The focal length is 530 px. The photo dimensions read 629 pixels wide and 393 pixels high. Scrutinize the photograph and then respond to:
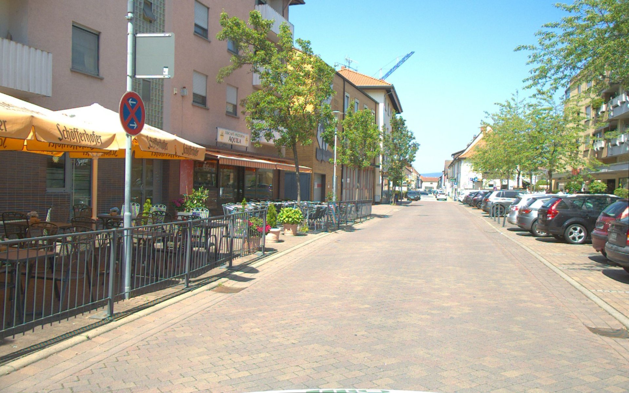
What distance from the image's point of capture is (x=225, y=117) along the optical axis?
2475 centimetres

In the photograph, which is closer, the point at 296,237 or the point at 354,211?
the point at 296,237

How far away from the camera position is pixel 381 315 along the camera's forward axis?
265 inches

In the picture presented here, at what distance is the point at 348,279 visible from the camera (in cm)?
933

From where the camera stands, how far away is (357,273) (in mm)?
9905

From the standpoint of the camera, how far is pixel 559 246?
50.1 ft

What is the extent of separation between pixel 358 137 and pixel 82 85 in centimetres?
1593

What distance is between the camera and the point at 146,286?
8.34 m

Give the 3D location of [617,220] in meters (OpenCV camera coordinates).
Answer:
(5.72, 0.51, 10.15)

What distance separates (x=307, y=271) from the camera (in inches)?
407

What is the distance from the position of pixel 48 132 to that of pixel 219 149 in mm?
16586

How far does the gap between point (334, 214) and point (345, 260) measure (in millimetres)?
10891

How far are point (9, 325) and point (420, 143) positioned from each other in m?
50.4

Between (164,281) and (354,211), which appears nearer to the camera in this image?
(164,281)

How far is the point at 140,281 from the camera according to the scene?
848 cm

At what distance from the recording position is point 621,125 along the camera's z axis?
40.3 meters

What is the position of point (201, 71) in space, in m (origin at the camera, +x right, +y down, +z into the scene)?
(-5.06, -4.94, 22.60)

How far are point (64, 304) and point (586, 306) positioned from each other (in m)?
7.27

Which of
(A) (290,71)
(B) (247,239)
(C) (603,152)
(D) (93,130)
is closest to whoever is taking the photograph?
(D) (93,130)

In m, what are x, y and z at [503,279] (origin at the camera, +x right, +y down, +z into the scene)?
(3.45, 1.54, 9.93)

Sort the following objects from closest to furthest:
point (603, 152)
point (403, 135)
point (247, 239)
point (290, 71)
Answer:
point (247, 239)
point (290, 71)
point (603, 152)
point (403, 135)

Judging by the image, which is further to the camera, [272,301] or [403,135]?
[403,135]

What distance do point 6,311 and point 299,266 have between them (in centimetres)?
565
